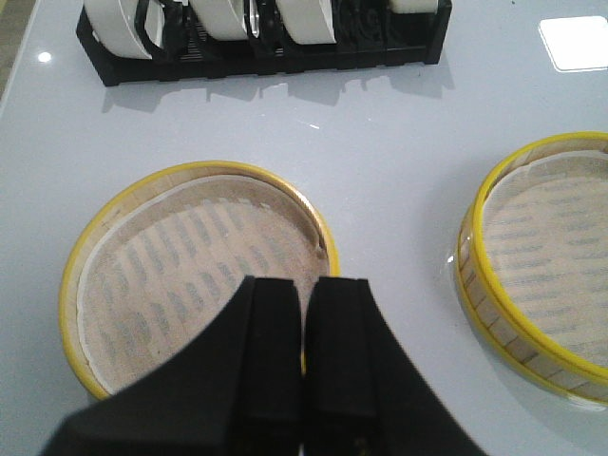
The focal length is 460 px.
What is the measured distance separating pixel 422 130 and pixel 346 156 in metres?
0.090

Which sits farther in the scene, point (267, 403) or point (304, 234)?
point (304, 234)

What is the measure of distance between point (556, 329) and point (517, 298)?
3.4cm

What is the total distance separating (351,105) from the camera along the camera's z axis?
532mm

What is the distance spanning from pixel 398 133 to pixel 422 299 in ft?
0.621

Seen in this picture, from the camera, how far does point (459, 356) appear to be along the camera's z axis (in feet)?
1.261

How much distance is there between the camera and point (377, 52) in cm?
54.4

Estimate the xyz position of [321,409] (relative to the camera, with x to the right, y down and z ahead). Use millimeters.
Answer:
(3, 32, 73)

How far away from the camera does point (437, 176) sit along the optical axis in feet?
1.568

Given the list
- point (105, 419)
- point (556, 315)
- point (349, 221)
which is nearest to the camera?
point (105, 419)

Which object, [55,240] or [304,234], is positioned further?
[55,240]

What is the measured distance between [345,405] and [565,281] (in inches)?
14.67

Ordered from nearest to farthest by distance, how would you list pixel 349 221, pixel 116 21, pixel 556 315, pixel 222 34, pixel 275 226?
1. pixel 556 315
2. pixel 275 226
3. pixel 349 221
4. pixel 116 21
5. pixel 222 34

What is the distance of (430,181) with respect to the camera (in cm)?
47.5

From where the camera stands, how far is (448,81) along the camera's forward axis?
1.788 feet

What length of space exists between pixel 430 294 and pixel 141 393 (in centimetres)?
37.3

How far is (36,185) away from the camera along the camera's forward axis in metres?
0.493

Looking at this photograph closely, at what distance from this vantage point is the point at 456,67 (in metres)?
0.555

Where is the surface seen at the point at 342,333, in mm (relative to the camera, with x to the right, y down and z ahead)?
(7, 25, 92)

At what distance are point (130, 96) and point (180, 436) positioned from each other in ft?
1.806

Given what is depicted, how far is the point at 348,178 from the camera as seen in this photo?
0.483m

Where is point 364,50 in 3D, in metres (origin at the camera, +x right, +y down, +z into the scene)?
(0.069, -0.181, 0.543)
